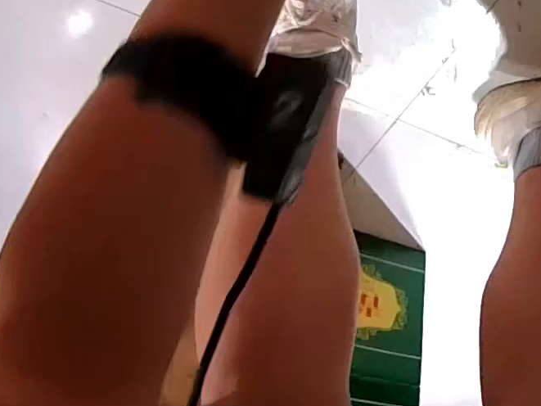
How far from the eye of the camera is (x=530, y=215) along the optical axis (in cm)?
48.2

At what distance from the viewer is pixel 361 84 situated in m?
0.648

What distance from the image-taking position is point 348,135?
0.746m

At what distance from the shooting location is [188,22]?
0.226 meters

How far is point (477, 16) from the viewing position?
1.678 feet
